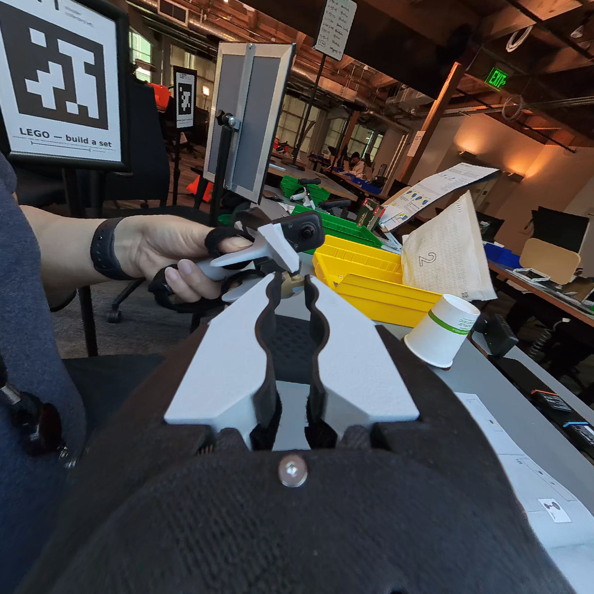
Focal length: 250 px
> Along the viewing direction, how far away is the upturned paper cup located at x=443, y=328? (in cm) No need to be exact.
42 cm
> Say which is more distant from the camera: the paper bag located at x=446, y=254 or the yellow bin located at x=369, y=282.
the paper bag
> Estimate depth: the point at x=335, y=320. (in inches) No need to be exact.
4 in
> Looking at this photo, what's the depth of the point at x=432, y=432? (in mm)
60 mm
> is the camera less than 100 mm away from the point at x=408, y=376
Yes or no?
yes
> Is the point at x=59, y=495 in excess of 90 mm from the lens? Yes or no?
yes
